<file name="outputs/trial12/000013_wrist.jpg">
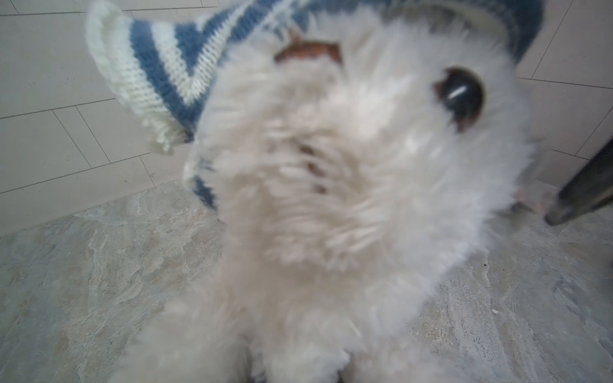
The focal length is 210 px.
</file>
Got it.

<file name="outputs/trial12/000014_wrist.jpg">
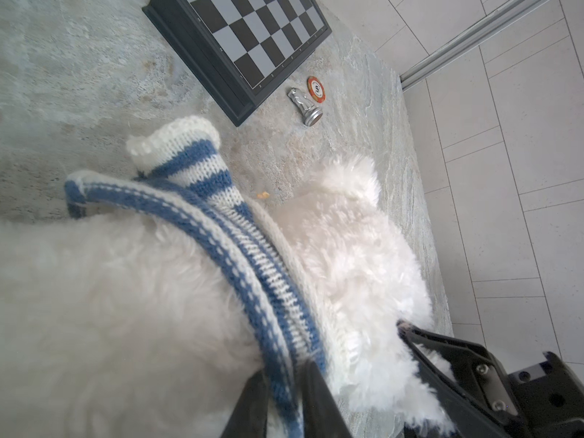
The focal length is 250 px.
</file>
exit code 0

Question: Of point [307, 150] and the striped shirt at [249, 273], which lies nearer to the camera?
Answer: striped shirt at [249, 273]

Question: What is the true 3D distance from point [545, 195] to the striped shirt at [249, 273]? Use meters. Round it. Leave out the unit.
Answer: 0.73

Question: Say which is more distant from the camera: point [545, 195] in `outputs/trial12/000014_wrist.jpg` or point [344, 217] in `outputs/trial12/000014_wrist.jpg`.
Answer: point [545, 195] in `outputs/trial12/000014_wrist.jpg`

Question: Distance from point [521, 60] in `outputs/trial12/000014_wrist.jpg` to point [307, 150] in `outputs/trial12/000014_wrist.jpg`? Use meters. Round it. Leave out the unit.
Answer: 0.60

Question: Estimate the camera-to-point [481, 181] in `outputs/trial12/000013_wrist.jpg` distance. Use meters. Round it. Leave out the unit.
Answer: 0.06

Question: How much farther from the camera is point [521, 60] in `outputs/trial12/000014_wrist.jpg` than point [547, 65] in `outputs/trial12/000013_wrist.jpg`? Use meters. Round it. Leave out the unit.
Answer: 0.13

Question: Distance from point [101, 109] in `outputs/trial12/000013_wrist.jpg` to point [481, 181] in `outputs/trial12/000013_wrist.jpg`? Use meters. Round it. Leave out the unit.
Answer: 0.64

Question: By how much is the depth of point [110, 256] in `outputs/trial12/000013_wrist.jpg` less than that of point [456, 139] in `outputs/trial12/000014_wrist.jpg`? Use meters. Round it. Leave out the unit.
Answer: 0.28

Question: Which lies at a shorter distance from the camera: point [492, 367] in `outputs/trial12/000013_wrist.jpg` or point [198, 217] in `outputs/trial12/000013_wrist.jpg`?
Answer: point [492, 367] in `outputs/trial12/000013_wrist.jpg`

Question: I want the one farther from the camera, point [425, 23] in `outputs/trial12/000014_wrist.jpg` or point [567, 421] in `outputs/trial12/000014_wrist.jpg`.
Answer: point [425, 23] in `outputs/trial12/000014_wrist.jpg`

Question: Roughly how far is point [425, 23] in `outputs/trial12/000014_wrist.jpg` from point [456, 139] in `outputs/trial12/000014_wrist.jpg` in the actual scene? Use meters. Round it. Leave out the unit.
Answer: 0.27

